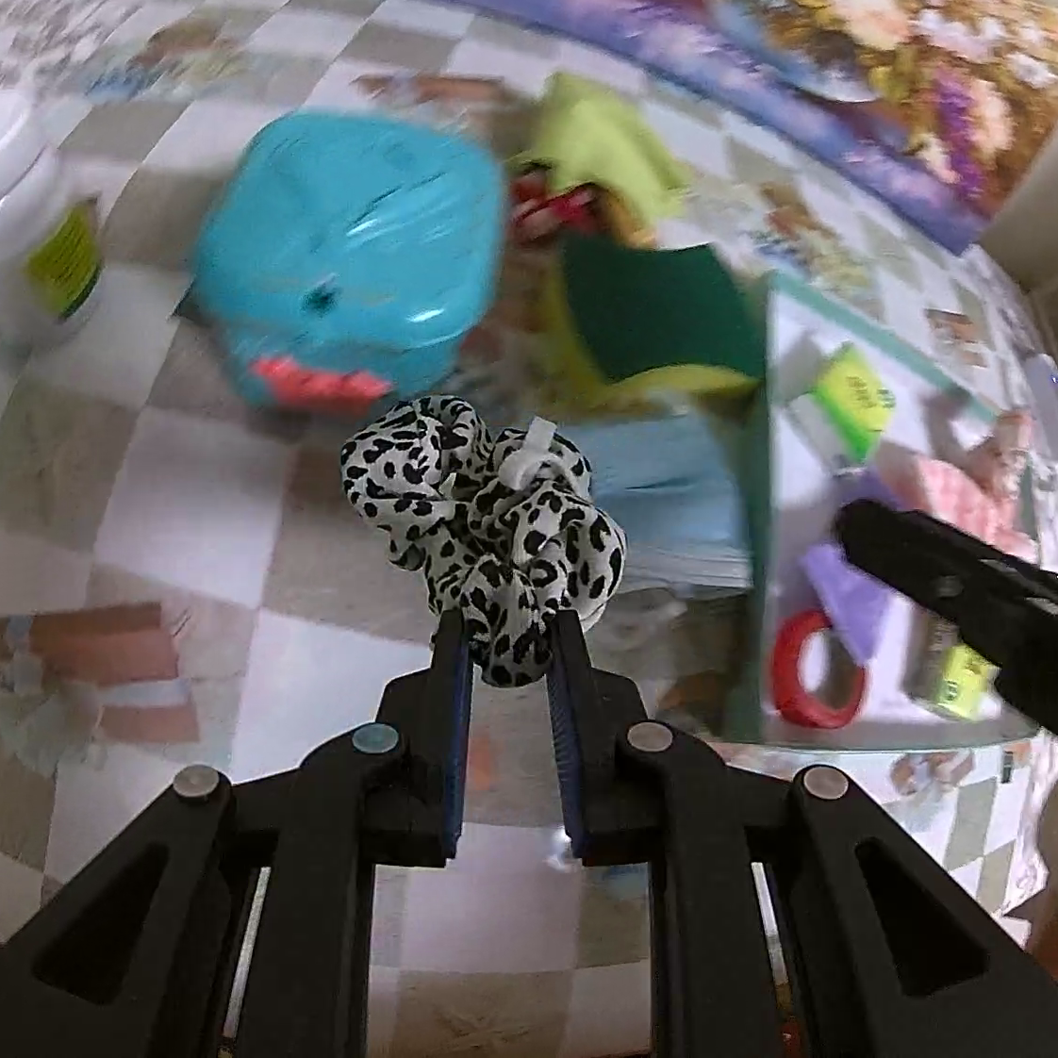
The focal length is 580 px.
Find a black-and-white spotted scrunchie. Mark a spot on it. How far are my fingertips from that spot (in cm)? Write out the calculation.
Where the fingertips would meet: at (501, 631), depth ≈ 13.1 cm
Black-and-white spotted scrunchie: at (506, 557), depth ≈ 12.6 cm
Ahead = object depth - fingertip depth = 12.6 - 13.1 = -0.5 cm
Right of the fingertips ≈ 0.1 cm
Down from the fingertips ≈ -1.8 cm
Straight-line distance = √(ahead² + right² + down²) = √((-0.5)² + 0.1² + (-1.8)²) = 1.9 cm
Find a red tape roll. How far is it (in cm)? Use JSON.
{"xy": [795, 702], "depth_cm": 21.4}
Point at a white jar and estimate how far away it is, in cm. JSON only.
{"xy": [45, 272], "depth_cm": 15.2}
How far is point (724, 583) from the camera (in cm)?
21.3
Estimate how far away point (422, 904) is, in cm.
16.6
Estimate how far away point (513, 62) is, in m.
0.32
